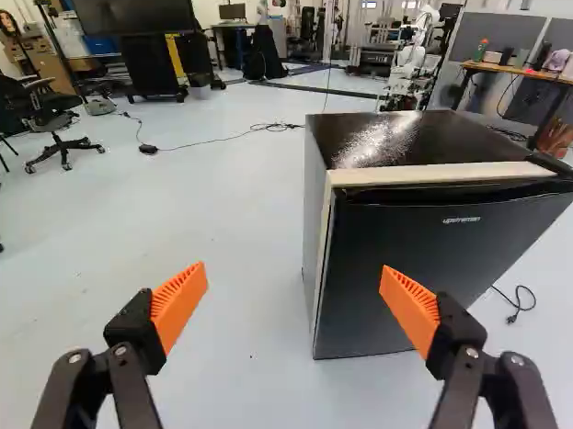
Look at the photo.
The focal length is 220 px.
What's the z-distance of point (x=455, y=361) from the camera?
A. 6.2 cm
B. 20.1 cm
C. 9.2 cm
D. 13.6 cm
C
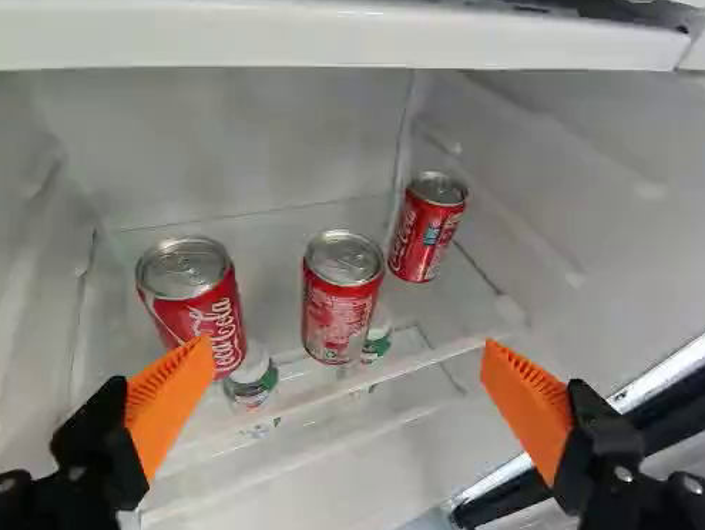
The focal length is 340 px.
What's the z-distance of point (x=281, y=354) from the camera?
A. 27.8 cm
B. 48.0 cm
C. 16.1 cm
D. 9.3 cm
B
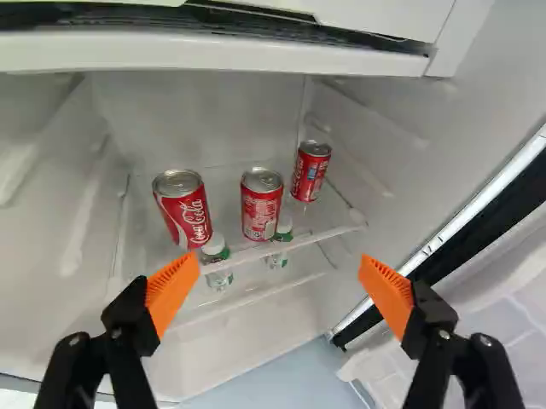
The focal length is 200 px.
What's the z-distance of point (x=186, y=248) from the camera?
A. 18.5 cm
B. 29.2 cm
B
